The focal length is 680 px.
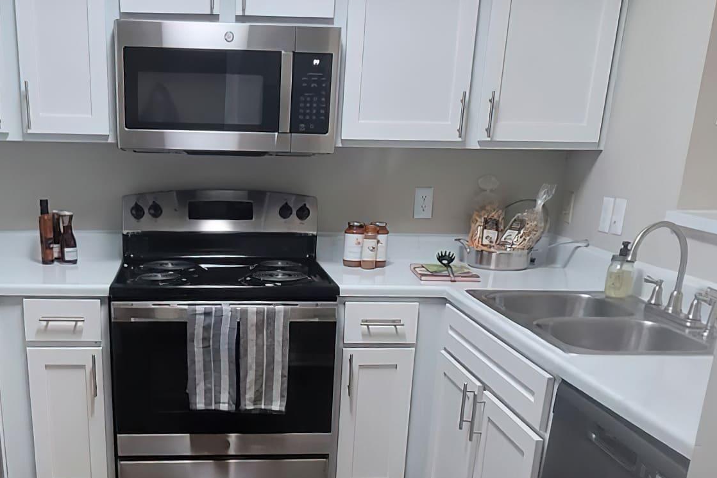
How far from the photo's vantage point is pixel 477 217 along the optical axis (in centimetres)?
277

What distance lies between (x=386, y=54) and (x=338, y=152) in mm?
440

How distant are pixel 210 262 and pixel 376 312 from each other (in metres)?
0.67

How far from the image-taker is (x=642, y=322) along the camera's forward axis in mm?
2112

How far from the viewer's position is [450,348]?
2.28 meters

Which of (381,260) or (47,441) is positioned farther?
(381,260)

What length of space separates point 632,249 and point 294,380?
41.6 inches

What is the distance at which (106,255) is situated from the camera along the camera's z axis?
2553mm

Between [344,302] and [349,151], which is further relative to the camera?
[349,151]

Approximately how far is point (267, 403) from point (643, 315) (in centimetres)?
115

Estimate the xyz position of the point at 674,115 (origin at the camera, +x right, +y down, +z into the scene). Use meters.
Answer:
(0.92, -0.35, 2.32)

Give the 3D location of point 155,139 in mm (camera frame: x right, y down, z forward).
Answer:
(-676, -324, 2220)

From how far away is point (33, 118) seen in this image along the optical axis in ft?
7.23

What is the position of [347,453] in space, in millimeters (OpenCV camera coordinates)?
(-43, 761, 2359)

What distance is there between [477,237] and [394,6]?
0.87 metres

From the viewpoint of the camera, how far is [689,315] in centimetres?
205

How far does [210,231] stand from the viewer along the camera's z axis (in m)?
2.55

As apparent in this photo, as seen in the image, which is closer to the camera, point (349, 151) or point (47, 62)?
point (47, 62)

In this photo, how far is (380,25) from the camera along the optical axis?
244 cm

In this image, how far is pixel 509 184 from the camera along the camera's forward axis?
2.93 metres

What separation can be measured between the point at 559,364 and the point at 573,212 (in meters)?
1.33
